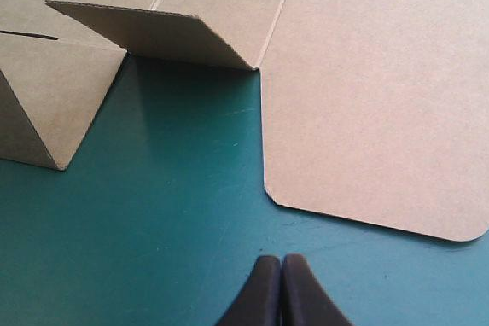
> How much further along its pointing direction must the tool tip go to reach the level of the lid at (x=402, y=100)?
16.4 cm
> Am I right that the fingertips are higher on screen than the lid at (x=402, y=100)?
Nope
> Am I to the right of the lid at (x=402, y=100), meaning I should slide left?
Nope
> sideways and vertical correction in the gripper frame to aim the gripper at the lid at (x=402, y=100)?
8.0 cm right and 2.3 cm up
